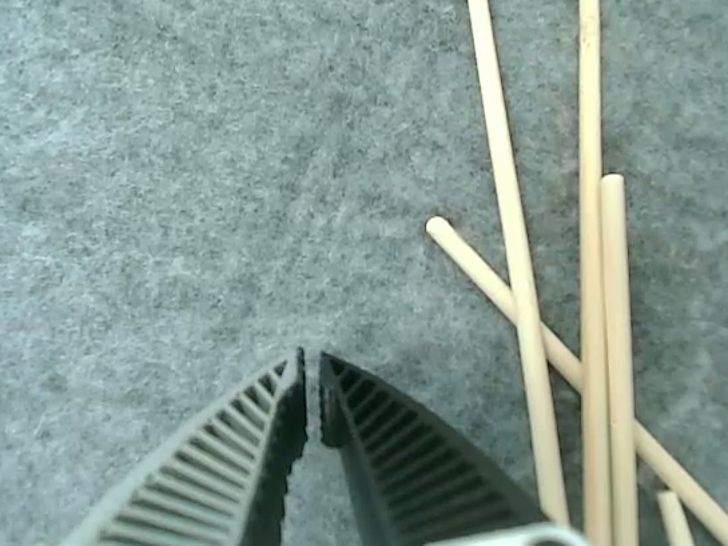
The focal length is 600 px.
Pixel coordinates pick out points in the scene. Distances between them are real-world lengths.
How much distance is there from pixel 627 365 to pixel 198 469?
103 mm

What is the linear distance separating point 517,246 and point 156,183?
99mm

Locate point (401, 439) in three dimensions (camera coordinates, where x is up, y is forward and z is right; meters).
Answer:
(-0.028, 0.103, 0.006)

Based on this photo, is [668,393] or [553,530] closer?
[553,530]

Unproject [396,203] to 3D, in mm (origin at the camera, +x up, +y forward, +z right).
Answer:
(19, 166, 9)

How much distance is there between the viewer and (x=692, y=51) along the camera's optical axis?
18.0cm

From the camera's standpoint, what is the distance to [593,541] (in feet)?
0.448

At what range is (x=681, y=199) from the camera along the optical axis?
0.168m

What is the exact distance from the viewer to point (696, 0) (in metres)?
0.184

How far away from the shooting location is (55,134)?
17.0 cm

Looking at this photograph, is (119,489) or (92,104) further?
(92,104)

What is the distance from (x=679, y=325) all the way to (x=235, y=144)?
0.128m

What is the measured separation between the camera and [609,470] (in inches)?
5.58

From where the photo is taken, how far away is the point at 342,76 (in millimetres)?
175

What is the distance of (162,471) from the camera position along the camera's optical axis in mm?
94

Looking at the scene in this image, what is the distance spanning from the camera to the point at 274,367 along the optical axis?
0.124m

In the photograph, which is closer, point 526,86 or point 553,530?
point 553,530

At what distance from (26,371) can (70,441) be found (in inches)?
0.85

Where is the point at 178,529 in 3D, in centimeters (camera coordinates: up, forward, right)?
(-3.5, 8.2, -2.5)

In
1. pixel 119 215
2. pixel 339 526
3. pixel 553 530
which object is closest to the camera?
pixel 553 530

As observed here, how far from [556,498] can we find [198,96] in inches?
5.58

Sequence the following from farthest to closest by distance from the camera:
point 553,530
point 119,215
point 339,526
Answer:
point 119,215, point 339,526, point 553,530

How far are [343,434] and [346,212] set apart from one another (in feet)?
0.229
